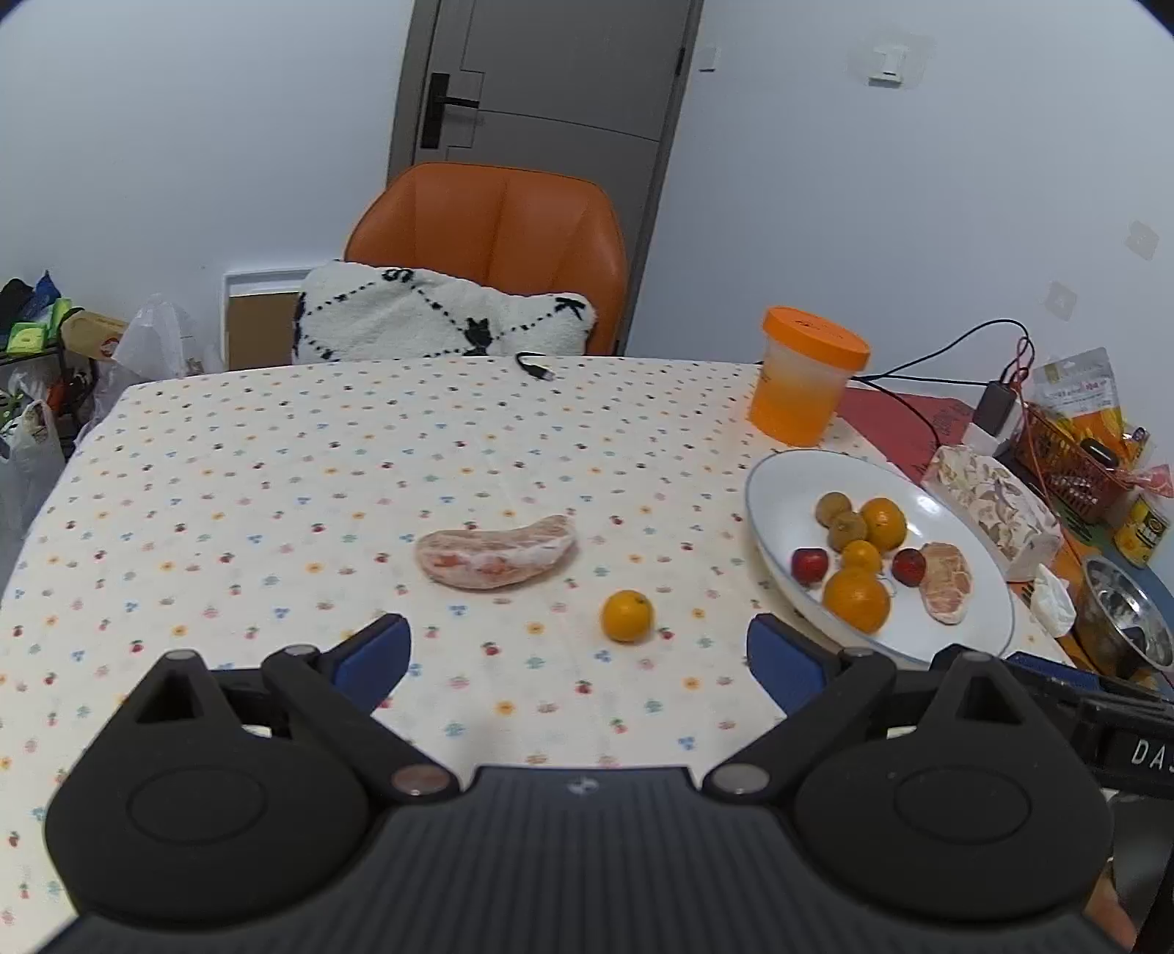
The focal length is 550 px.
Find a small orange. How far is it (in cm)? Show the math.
Pixel: (628, 616)
Opposite edges: (599, 617), (654, 617)
Apparent span = 654 − 599 = 55 px
Actual span ≈ 2.6 cm
Depth = focal length × actual span ÷ apparent span = 550 × 2.6 ÷ 55 = 26.0 cm
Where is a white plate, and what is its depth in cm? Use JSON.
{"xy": [778, 498], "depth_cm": 34.9}
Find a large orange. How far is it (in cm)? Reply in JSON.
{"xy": [857, 599], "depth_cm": 25.7}
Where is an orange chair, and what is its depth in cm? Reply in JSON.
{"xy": [489, 241], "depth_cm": 86.3}
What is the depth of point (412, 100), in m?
1.18
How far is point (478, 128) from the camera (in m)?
1.31
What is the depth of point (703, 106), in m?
1.35
